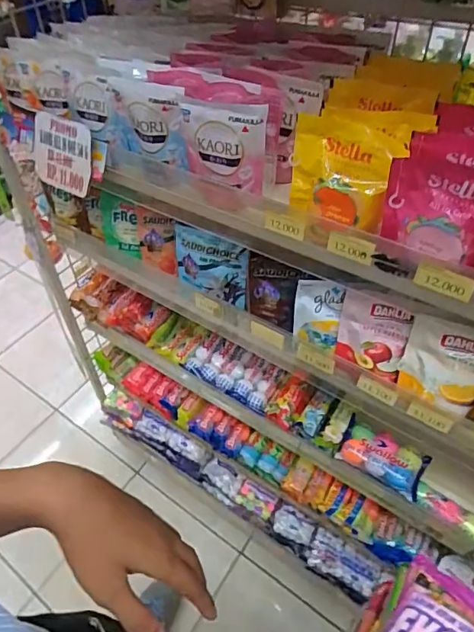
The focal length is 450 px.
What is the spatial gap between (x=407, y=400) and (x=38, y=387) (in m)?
1.61

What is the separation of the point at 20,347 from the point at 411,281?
1935 millimetres

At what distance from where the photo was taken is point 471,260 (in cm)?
44.4

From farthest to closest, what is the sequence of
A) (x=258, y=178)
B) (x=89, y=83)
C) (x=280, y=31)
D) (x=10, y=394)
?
(x=10, y=394) → (x=280, y=31) → (x=89, y=83) → (x=258, y=178)

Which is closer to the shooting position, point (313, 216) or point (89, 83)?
point (313, 216)

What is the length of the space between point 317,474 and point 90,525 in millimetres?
750

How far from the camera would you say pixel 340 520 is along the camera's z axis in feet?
3.21

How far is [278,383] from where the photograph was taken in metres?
0.92

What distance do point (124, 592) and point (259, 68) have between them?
1.935 ft

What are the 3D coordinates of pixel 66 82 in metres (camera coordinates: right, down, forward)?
(-0.254, -0.347, 0.631)

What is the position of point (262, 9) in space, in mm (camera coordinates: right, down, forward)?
(43, -513, 714)

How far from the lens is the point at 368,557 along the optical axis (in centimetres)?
111.7

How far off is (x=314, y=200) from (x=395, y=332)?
8.06 inches

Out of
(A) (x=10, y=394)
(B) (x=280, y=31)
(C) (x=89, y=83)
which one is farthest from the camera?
(A) (x=10, y=394)

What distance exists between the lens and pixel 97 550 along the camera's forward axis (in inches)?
13.34

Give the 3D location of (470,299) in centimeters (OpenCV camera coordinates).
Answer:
(22.9, -1.7, 45.1)

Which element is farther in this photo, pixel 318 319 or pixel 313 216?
pixel 318 319

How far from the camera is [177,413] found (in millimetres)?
1169

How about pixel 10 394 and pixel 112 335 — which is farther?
pixel 10 394

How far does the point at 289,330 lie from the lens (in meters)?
0.66

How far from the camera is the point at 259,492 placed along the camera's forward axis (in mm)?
1232

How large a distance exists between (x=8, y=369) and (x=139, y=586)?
3.463 feet

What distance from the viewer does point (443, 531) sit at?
0.76 m
